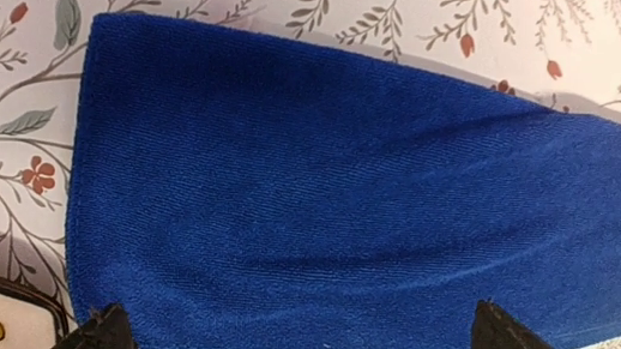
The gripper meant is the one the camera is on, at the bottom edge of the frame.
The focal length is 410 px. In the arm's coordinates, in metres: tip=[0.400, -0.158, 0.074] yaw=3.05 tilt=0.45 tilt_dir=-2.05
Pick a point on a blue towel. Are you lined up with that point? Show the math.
Blue towel: pixel (293, 208)
Going straight down, the gripper lands at: (272, 249)
Offset right in the picture ≈ 0.008 m
Offset up in the picture ≈ 0.017 m
Picture right, in the arm's axes = (cos(yaw), sin(yaw)) = (cos(3.05), sin(3.05)) = (-0.996, 0.091)
Picture up, in the arm's axes = (-sin(yaw), cos(yaw)) = (-0.091, -0.996)
Move = offset right × picture right + offset up × picture up = 0.008 × (-0.996, 0.091) + 0.017 × (-0.091, -0.996) = (-0.010, -0.016) m
New position = tip + move = (0.400, -0.158) + (-0.010, -0.016) = (0.390, -0.174) m
Distance to move = √((-0.010)² + (-0.016)²) = 0.019 m
Lined up (within 0.02 m)? 0.019 < 0.02, so yes
